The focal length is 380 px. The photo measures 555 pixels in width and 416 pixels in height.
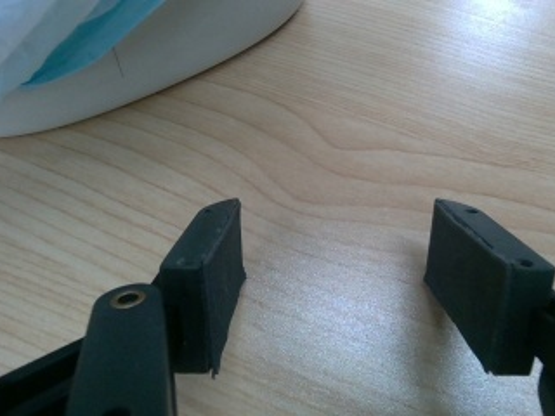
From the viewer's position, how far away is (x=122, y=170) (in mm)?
133

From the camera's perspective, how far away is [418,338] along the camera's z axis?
0.098 m

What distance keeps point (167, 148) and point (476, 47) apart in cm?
13.3

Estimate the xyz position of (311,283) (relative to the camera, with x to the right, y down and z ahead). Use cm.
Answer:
(1.0, 2.2, 10.8)

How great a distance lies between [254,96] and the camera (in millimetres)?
147

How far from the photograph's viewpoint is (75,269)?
115 millimetres

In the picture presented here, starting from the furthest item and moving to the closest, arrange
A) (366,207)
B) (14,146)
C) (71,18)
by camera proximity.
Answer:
(14,146) → (366,207) → (71,18)

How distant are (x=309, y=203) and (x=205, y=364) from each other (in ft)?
0.207

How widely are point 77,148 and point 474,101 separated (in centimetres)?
14.8

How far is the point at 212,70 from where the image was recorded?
6.11 inches

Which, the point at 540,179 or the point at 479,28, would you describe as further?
the point at 479,28

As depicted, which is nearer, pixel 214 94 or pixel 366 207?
pixel 366 207

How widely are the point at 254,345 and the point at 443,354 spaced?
0.163 ft

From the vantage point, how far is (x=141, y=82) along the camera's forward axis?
0.141 m

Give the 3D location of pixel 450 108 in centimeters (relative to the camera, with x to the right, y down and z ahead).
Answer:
(6.5, -3.8, 13.8)

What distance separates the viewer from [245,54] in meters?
0.159

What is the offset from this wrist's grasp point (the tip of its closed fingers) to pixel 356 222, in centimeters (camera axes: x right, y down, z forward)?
(0.8, -0.2, 0.5)

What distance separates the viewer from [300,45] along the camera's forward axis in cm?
16.0

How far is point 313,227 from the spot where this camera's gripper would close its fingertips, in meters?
0.007

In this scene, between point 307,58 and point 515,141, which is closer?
point 515,141

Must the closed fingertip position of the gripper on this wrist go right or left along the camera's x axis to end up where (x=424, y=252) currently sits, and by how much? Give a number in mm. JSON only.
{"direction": "right", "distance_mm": 28}

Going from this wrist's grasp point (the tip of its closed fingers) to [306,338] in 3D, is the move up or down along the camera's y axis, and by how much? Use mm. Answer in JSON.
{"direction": "down", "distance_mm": 29}

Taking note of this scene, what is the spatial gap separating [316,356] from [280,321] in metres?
0.013

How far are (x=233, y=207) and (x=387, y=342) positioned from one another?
5.4 cm

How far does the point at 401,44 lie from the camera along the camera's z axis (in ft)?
0.516

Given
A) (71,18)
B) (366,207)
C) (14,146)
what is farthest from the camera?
(14,146)

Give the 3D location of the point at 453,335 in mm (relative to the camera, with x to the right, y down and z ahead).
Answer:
(47, 34, 98)
